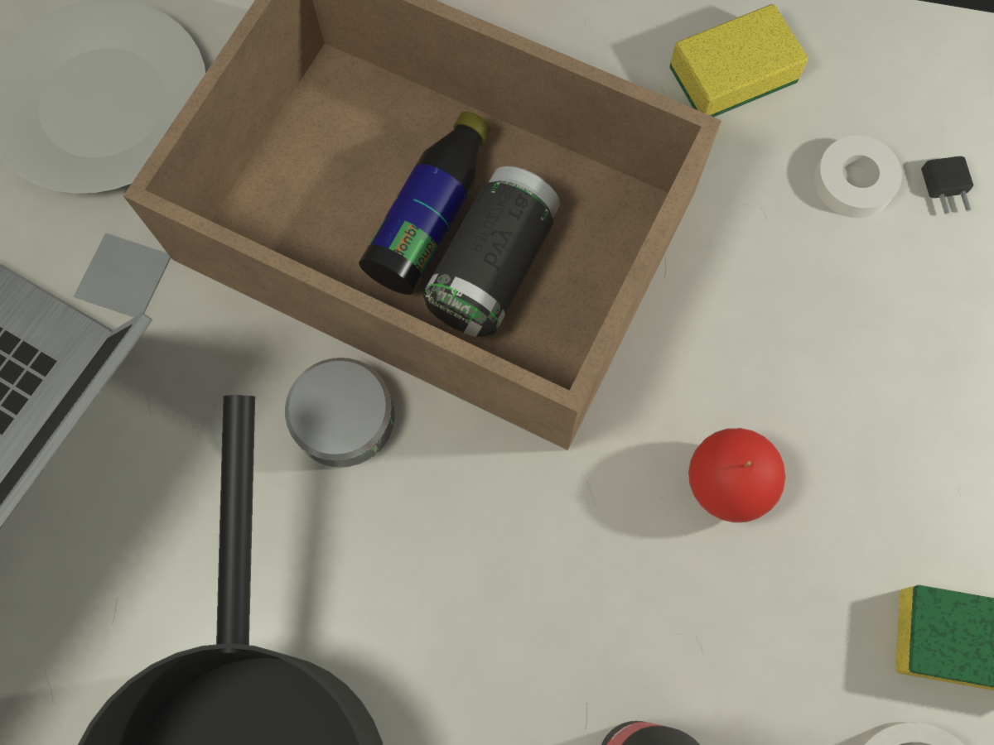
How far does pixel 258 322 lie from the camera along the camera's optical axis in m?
0.869

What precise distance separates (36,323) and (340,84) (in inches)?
13.35

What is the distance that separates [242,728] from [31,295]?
1.319ft

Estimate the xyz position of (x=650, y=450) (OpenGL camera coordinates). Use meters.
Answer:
(0.125, -0.064, -0.832)

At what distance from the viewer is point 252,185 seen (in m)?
0.904

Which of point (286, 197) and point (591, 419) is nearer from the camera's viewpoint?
point (591, 419)

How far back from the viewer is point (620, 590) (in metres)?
0.799

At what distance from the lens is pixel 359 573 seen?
2.640 feet

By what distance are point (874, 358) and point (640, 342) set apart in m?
0.195

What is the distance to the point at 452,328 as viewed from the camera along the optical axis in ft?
2.828

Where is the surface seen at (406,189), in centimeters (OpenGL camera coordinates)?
(-7.6, 15.3, -85.1)

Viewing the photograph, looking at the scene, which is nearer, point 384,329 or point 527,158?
point 384,329

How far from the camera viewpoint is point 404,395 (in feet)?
2.782

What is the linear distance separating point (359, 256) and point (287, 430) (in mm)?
163

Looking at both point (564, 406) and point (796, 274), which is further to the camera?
point (796, 274)

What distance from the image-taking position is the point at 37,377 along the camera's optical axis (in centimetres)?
84.2

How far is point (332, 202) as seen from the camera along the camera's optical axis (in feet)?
2.947
